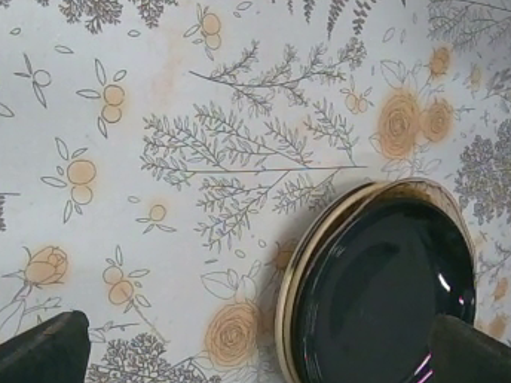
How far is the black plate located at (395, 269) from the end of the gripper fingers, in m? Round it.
Roughly 0.24 m.
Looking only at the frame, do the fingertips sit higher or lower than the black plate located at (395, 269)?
Lower.
